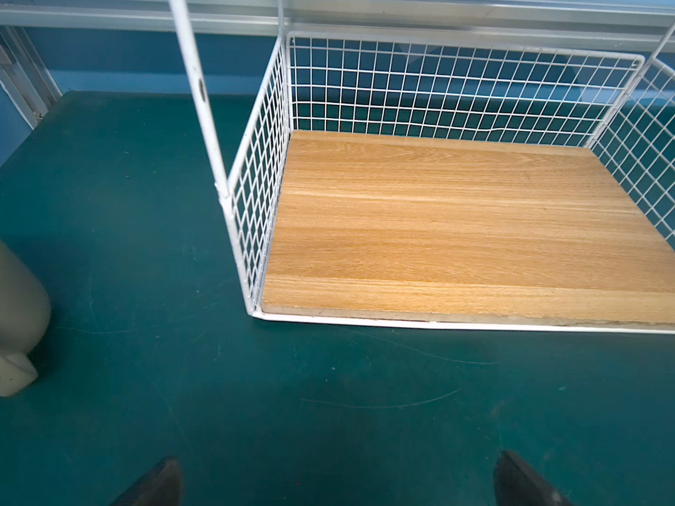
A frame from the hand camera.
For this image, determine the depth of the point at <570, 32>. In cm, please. 32.4
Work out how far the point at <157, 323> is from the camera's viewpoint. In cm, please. 18.8
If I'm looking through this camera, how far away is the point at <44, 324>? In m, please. 0.171
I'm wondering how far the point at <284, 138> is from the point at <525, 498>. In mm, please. 284
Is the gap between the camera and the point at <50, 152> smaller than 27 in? Yes
